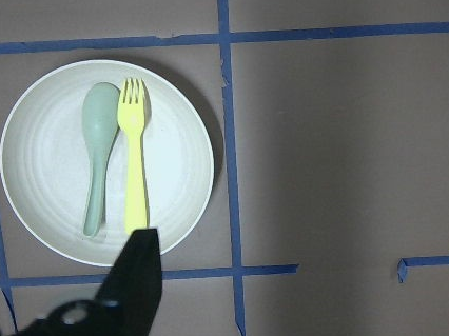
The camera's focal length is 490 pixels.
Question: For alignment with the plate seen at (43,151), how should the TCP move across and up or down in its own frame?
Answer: 24.1 centimetres to the left, 5.8 centimetres down

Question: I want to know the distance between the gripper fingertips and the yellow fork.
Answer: Approximately 34.3 centimetres

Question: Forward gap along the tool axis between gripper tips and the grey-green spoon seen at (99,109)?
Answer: Approximately 30.6 centimetres

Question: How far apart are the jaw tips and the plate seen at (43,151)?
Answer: Approximately 39.8 centimetres

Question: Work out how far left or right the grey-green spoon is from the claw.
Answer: 18.0 centimetres to the left

